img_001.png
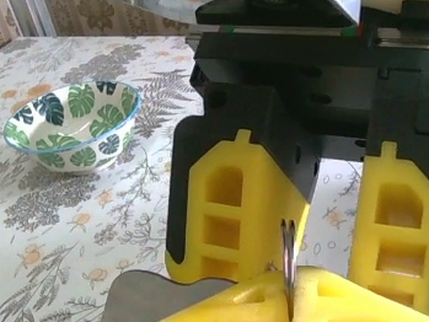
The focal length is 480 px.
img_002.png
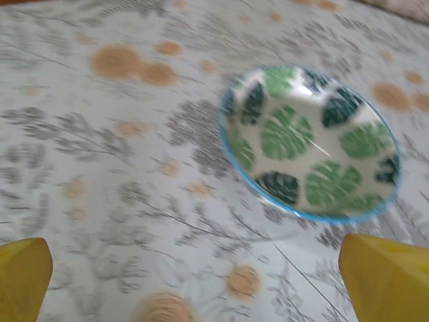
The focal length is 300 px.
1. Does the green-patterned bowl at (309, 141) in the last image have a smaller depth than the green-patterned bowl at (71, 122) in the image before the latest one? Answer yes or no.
yes
